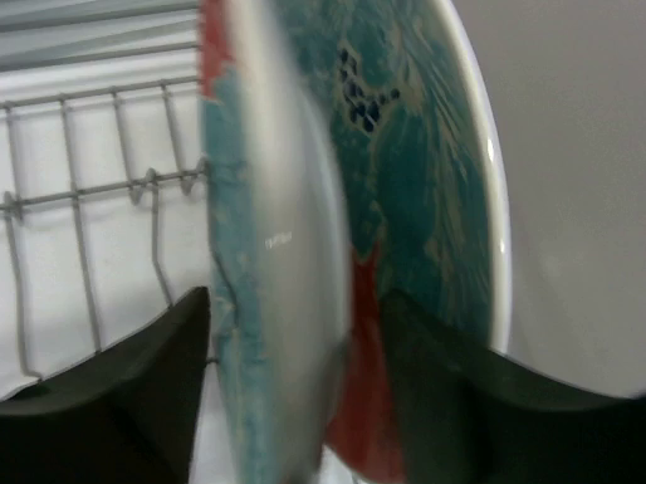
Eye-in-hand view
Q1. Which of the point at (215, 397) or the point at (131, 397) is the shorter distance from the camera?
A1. the point at (131, 397)

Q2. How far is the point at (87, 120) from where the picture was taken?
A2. 29.2 cm

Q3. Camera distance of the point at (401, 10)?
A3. 11.3 cm

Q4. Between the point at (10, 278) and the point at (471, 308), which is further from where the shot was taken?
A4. the point at (10, 278)

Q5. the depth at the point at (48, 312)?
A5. 27.1 cm

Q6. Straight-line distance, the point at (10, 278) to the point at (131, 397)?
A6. 24.2 cm

